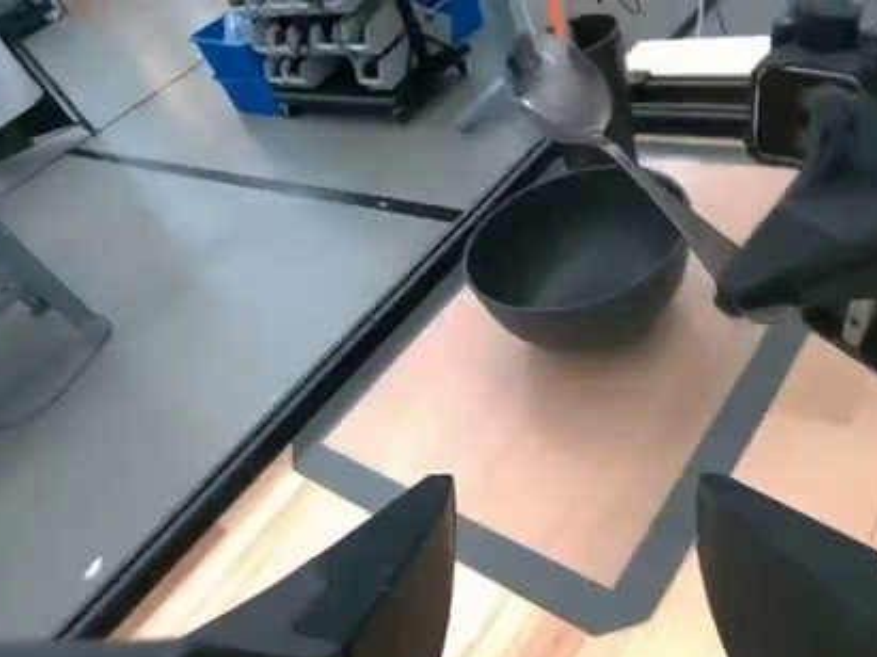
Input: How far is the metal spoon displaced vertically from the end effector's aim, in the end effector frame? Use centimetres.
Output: I'd say 7.5 cm up.
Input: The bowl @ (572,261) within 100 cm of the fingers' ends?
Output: yes
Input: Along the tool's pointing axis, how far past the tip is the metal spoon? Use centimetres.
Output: Around 21.6 cm to go.
